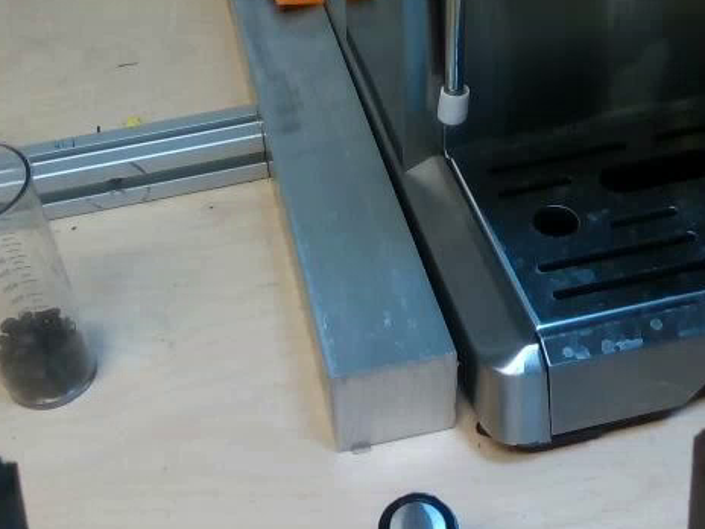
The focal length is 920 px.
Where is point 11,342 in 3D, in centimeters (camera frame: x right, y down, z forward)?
(-13.8, 3.2, 37.2)

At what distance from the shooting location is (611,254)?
0.378 metres

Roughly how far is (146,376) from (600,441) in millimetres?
201

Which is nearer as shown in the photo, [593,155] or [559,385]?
[559,385]

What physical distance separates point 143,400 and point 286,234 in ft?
0.345

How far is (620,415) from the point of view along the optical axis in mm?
366

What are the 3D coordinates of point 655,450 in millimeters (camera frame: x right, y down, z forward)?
(123, 76, 376)

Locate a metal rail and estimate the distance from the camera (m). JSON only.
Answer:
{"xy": [126, 160], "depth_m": 0.481}

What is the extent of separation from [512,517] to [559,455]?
0.116 feet

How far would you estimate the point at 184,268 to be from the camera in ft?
1.524

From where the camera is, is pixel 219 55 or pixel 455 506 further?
pixel 219 55

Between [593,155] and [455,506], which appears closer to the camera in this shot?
[455,506]

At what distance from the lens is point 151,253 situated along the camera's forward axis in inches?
18.66

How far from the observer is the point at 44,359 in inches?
15.20

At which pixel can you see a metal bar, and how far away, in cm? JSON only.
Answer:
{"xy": [345, 234], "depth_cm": 40.0}

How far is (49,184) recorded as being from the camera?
1.571 ft

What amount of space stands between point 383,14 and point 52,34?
0.305m

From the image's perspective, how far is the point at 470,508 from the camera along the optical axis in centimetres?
36.2

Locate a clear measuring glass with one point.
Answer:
(0, 271)

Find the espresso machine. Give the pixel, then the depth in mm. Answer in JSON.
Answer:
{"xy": [628, 145], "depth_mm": 423}

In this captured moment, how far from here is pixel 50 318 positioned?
14.75 inches
